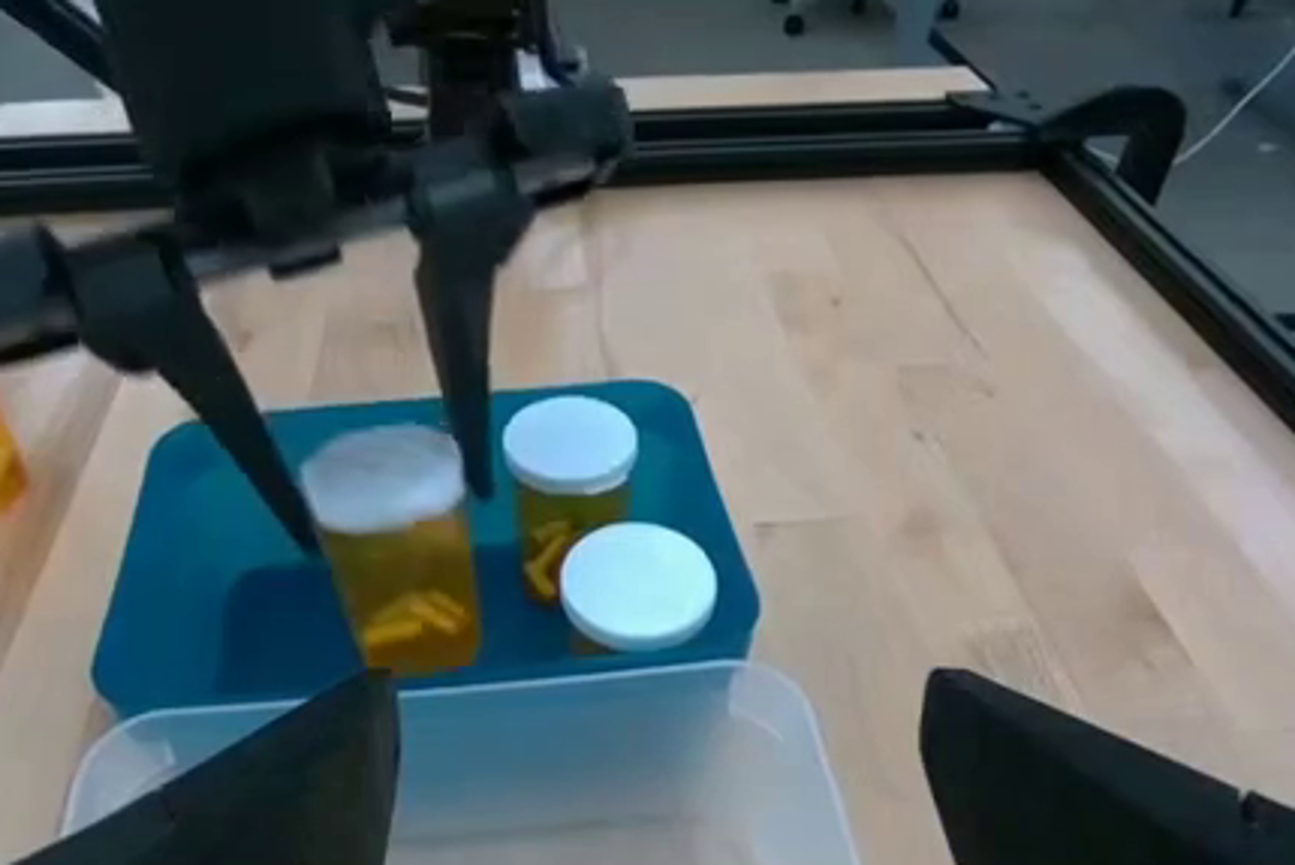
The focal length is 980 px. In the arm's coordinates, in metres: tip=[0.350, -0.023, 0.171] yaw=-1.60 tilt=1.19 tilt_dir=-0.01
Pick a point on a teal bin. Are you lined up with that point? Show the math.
Teal bin: pixel (200, 580)
Going straight down, the gripper lands: below the image
Gap right in the image ≈ -0.143 m
Gap up in the image ≈ 0.173 m
Image right, in the arm's axes = (cos(yaw), sin(yaw)) = (cos(-1.60), sin(-1.60)) = (-0.029, -1.000)
Image up, in the arm's axes = (-sin(yaw), cos(yaw)) = (1.000, -0.029)
Move = gap right × image right + gap up × image up = -0.143 × (-0.029, -1.000) + 0.173 × (1.000, -0.029) = (0.177, 0.138) m
Target = tip + move = (0.350, -0.023) + (0.177, 0.138) = (0.527, 0.115) m
Distance to move = √(0.177² + 0.138²) = 0.224 m
Lined up (within 0.02 m)? 0.224 ≥ 0.02, so no
